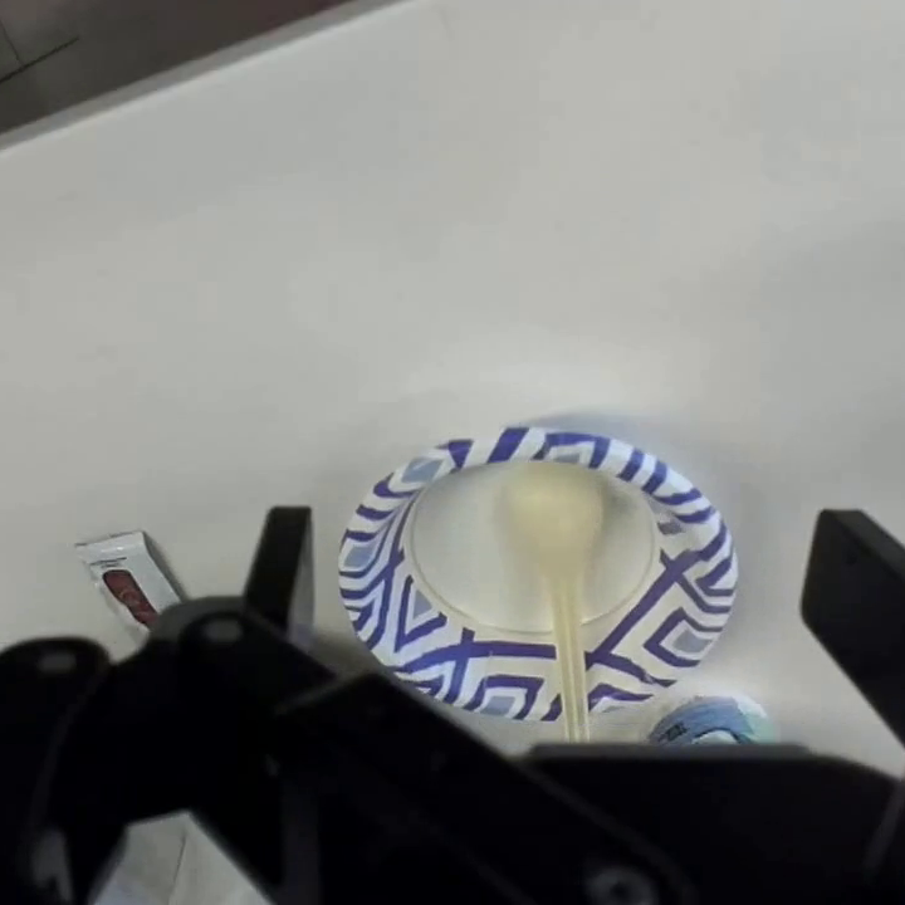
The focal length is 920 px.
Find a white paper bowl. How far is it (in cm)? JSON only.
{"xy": [454, 624], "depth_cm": 40.8}
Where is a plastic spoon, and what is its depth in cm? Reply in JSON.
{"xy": [554, 498], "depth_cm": 36.0}
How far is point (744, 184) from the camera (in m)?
0.284
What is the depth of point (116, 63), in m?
1.148
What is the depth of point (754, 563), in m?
0.377
